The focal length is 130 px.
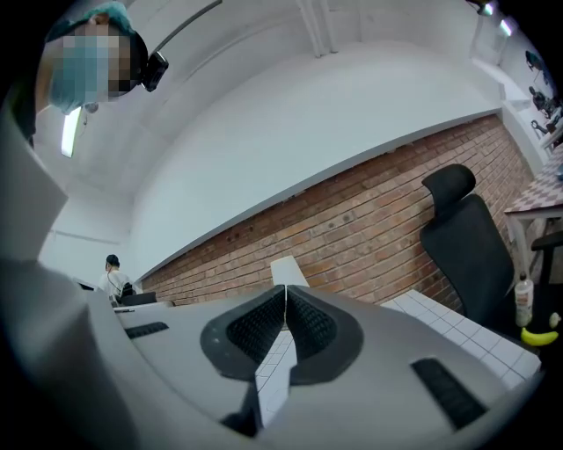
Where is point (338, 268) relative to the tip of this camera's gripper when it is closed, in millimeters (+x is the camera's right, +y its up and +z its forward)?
(272, -174, 506)

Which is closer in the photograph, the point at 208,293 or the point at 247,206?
the point at 247,206

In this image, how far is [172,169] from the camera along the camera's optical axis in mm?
1202

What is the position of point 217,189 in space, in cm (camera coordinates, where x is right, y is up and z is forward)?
(-44.6, 22.2, 82.0)

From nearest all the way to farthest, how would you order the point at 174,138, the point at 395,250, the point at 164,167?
the point at 395,250 < the point at 164,167 < the point at 174,138

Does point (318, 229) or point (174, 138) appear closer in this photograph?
point (318, 229)

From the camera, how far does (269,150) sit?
72.3 cm

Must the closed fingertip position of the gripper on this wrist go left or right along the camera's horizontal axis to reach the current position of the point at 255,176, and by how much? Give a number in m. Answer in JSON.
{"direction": "left", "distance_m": 0.157}

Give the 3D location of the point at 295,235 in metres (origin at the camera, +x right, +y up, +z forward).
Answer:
(0.058, -0.074, 0.725)

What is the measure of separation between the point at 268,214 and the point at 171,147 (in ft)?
6.309

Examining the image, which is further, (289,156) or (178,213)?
(178,213)

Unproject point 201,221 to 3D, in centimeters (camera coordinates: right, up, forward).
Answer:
(-56.5, 1.1, 82.4)

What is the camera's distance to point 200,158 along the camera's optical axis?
3.287 feet

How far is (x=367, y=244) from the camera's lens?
58.5 centimetres

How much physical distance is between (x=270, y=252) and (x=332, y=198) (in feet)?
1.514

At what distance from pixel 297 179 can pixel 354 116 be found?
50.4cm

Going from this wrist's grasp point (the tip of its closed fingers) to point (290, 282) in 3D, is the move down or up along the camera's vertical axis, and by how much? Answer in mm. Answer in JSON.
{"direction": "down", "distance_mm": 198}

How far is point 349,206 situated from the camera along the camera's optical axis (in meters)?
0.648

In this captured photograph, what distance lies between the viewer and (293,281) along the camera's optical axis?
1.738ft

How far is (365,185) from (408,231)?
0.327 meters

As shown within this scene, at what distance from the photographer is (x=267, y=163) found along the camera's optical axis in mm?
707

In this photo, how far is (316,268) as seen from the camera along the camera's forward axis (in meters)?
0.651

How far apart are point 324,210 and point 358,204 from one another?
0.182 metres

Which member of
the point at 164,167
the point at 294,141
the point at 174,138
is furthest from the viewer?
the point at 174,138

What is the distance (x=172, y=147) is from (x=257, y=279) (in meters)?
2.083

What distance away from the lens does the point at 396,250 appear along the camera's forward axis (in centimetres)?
52.7

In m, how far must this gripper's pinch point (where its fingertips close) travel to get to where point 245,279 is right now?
0.781
